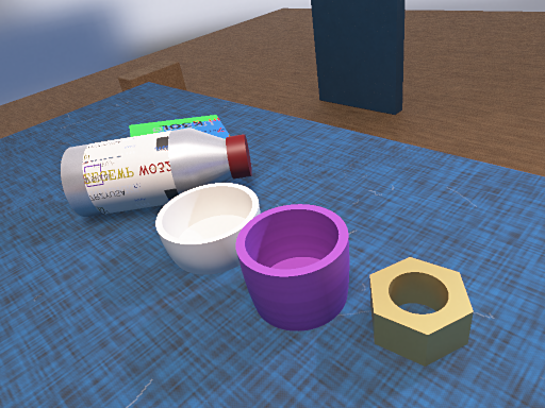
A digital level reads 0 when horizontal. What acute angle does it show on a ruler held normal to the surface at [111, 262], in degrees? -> 90
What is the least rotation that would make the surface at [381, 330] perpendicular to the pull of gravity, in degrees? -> 90
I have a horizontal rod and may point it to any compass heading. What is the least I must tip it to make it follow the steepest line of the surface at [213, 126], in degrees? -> 8
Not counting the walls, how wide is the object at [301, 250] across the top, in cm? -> 4.4
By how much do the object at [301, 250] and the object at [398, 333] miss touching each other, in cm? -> 1.0
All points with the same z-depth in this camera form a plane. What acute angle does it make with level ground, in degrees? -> 56
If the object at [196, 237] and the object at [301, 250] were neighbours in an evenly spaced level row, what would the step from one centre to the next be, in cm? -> 6.9
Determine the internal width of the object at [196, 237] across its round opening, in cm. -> 5.4
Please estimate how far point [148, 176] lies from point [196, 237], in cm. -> 5.3
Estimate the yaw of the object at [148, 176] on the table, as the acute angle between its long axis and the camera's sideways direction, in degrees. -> 3
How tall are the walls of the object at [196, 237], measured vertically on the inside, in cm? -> 2.2
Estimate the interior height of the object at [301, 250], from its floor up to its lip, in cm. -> 3.1
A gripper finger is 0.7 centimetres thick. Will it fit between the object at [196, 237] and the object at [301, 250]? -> yes
